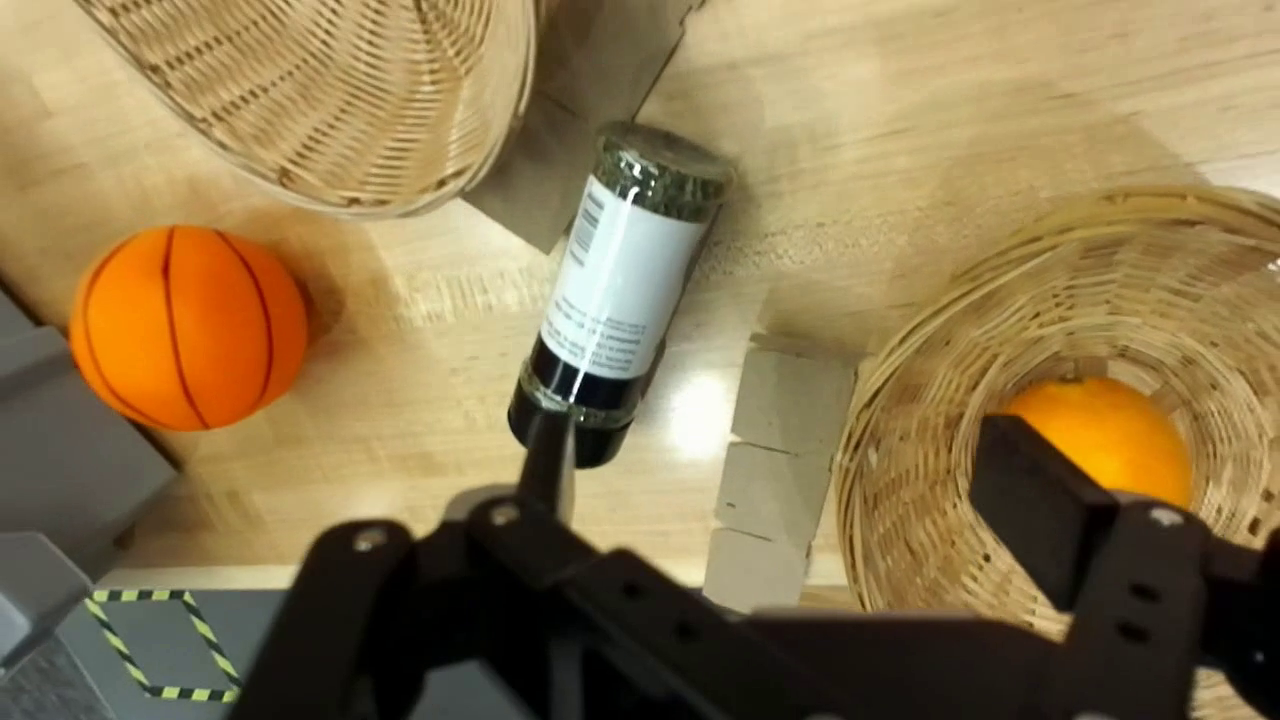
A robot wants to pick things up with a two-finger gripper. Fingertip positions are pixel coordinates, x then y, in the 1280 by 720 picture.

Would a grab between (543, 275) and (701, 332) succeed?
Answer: Yes

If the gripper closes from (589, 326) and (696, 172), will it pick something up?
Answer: No

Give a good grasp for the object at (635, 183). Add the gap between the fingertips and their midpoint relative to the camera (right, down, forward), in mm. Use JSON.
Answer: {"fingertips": [[545, 269], [697, 339]], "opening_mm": 65, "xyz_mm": [-8, -22, 283]}

